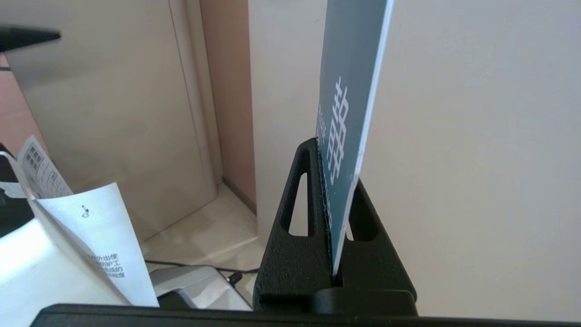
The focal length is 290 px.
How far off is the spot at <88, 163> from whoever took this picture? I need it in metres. 0.760 m
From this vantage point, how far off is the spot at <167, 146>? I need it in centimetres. 91.9 cm
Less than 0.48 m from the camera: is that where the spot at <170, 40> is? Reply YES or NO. NO
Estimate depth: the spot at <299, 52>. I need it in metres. 0.507 m
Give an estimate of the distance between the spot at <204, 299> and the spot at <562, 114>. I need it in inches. 28.6 in
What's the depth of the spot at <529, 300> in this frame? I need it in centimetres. 43.5 cm
